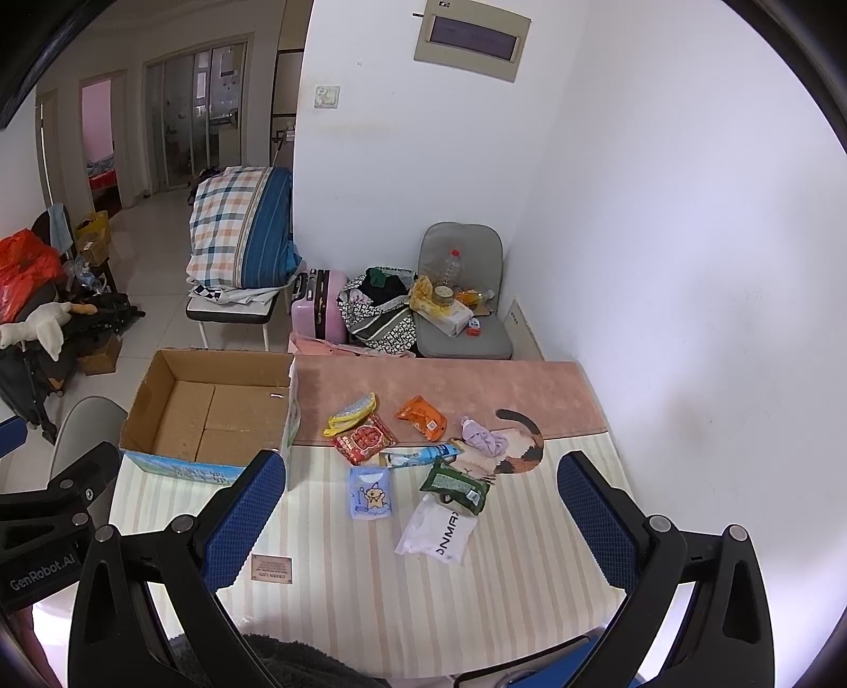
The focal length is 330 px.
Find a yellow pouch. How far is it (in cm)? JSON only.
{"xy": [352, 410], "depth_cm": 63.1}
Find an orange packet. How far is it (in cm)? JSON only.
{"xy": [422, 417], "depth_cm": 66.3}
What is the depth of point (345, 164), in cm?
107.5
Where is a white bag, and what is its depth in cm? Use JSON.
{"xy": [440, 532], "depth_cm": 48.6}
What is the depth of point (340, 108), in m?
0.895
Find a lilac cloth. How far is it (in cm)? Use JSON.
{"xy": [485, 437], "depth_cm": 64.7}
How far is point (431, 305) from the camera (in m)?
1.314
